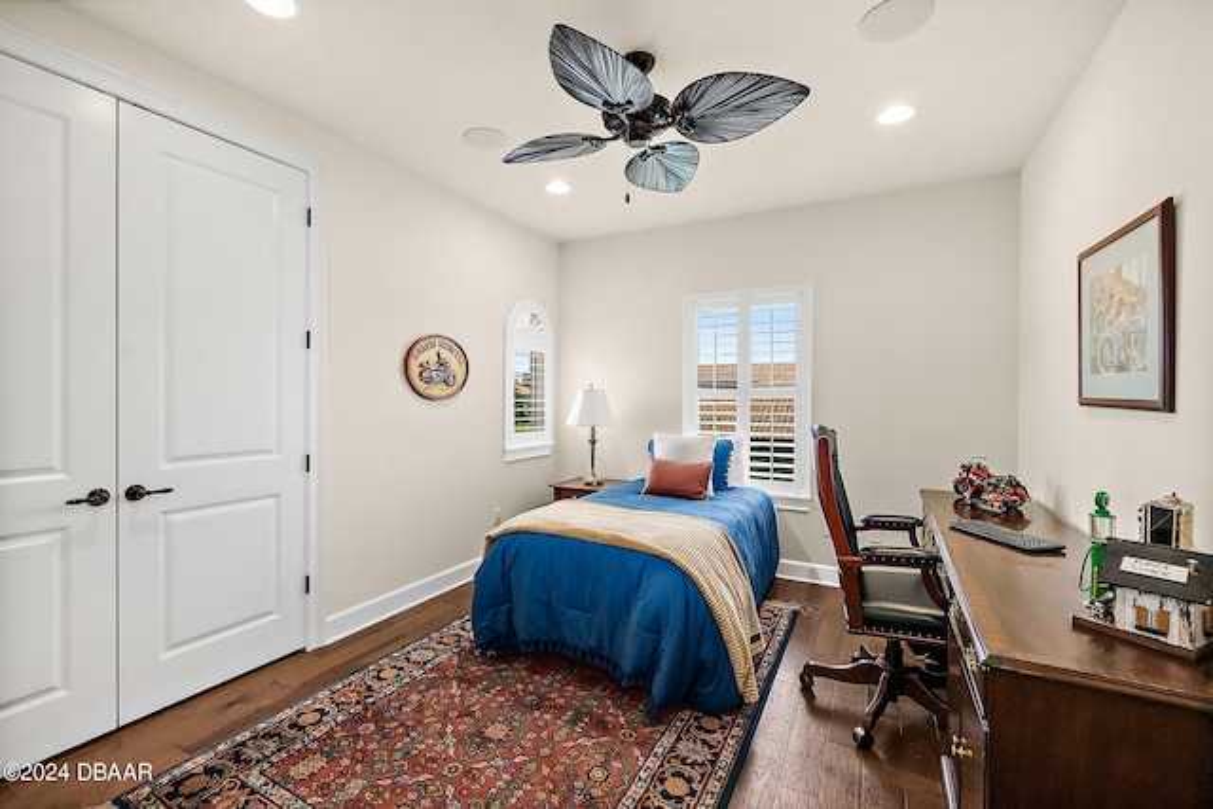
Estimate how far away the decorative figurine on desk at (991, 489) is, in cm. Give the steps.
Edge pixels: (958, 467), (1029, 500)
Real size ≈ 38.2 cm
Size in the image = sqrt((1029 - 958)^2 + (500 - 467)^2) = 78 px
Focal length ≈ 530 px
Distance from the camera = focal length * real size / size in the image = 530 * 38.2 / 78 = 259.6 cm
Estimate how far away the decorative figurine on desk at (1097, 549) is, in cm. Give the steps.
Edge pixels: (1105, 491), (1088, 608)
Real size ≈ 27.5 cm
Size in the image = sqrt((1105 - 1088)^2 + (608 - 491)^2) = 118 px
Distance from the camera = focal length * real size / size in the image = 530 * 27.5 / 118 = 123.5 cm
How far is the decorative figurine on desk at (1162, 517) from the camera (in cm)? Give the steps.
Edge pixels: (1172, 492), (1172, 547)
Real size ≈ 12.7 cm
Size in the image = 547 - 492 = 55 px
Distance from the camera = focal length * real size / size in the image = 530 * 12.7 / 55 = 122.4 cm
